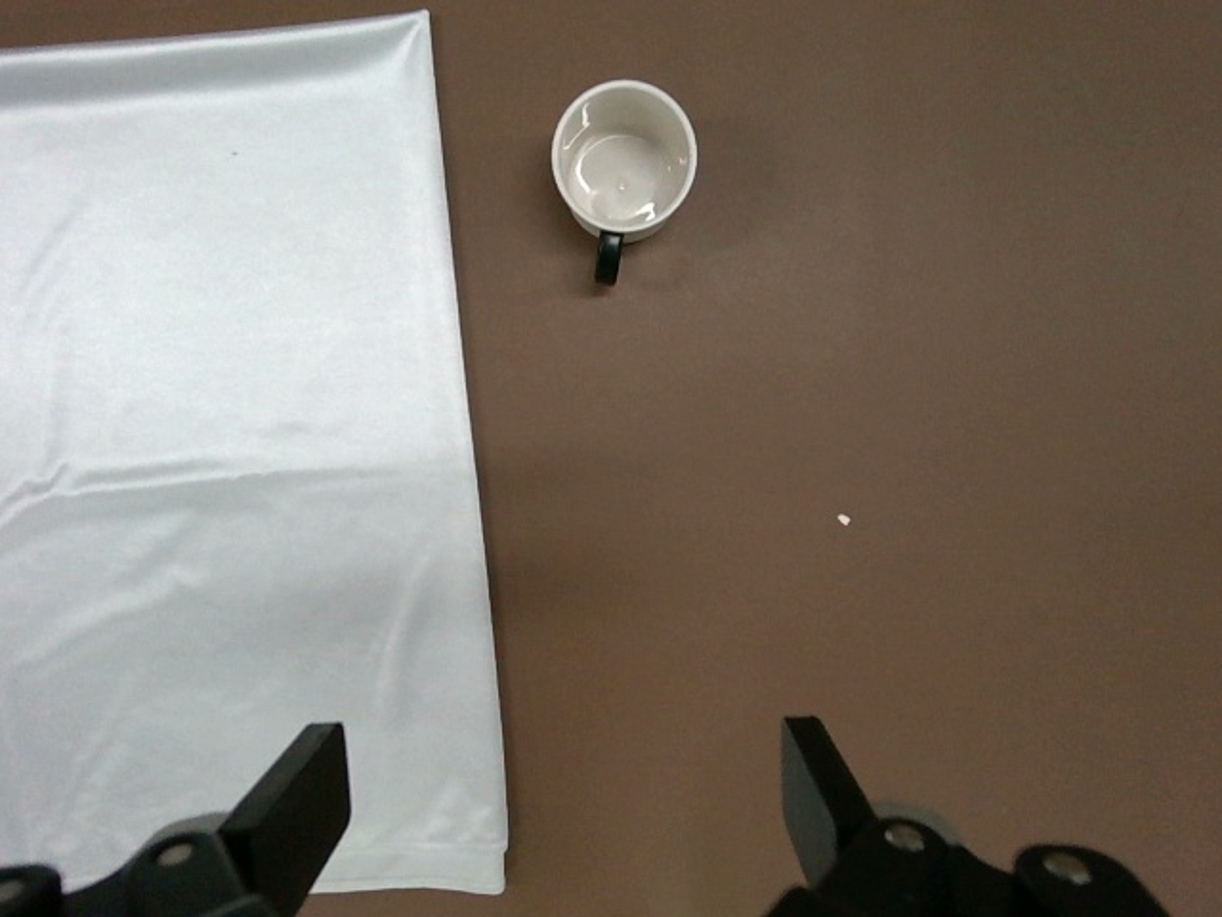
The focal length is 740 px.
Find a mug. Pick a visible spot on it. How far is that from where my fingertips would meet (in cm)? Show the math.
Where the fingertips would meet: pixel (567, 730), depth ~ 16.4 cm
Mug: pixel (625, 155), depth ~ 56.4 cm
Forward = object depth - fingertip depth = 56.4 - 16.4 = 40.0 cm
Right of the fingertips ~ 1.8 cm
Down from the fingertips ~ -29.4 cm
Straight-line distance = sqrt(forward**2 + right**2 + down**2) = sqrt(40.0**2 + 1.8**2 + (-29.4)**2) = 49.7 cm
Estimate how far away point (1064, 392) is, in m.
0.593
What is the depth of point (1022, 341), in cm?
58.7
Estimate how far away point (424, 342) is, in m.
0.583
